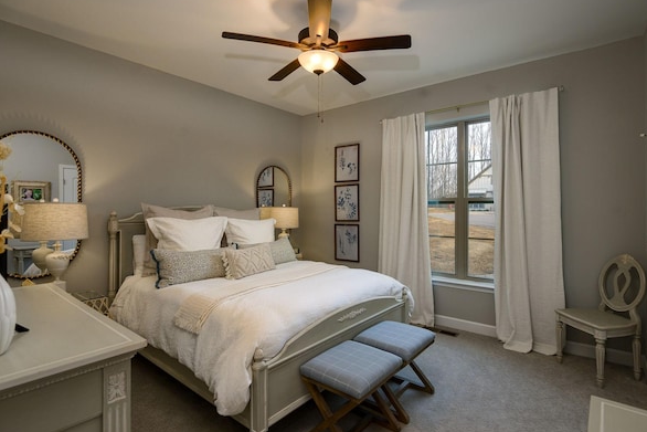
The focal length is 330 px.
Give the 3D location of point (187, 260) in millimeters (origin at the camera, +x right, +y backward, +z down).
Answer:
(-1043, -2575, 341)

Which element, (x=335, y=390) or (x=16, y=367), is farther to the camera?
(x=335, y=390)

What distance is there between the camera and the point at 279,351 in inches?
69.7

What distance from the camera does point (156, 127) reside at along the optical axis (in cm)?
336

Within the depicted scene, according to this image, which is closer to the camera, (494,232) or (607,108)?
(607,108)

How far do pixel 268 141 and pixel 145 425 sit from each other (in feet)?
10.9

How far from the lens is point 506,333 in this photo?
317cm

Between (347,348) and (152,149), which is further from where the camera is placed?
(152,149)

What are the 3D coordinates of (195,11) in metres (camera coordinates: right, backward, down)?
(-0.90, -2.40, -1.44)

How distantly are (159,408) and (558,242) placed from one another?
345 cm

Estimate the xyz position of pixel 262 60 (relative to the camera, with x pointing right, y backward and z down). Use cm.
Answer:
(-57, -313, -145)

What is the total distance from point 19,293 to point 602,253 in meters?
4.12

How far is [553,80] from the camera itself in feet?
9.87

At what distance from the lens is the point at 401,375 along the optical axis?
261 centimetres

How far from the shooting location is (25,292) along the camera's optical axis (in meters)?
1.76

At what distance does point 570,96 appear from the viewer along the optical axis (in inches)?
115

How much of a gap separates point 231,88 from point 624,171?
12.8ft

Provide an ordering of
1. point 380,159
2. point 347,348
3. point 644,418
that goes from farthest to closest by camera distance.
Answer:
point 380,159 > point 347,348 > point 644,418

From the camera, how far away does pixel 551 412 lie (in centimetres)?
210

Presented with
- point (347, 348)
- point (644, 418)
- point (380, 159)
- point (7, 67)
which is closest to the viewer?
point (644, 418)

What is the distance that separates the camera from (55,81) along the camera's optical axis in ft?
9.08

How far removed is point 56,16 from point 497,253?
4135 mm

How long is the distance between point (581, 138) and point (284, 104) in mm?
3271
